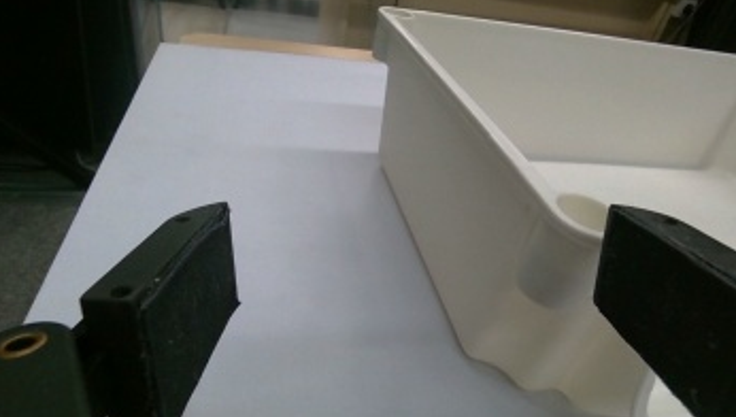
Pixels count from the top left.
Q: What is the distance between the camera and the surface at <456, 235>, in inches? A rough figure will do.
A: Estimated at 7 in.
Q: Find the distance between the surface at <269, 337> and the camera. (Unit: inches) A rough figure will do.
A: 7 in or so.
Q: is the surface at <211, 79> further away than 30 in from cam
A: no
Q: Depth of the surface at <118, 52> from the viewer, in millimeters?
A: Somewhere near 1194 mm.
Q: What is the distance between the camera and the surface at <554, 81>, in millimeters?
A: 288 mm, roughly.
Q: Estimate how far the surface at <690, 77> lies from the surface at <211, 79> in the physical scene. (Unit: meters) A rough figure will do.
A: I'd say 0.33 m.
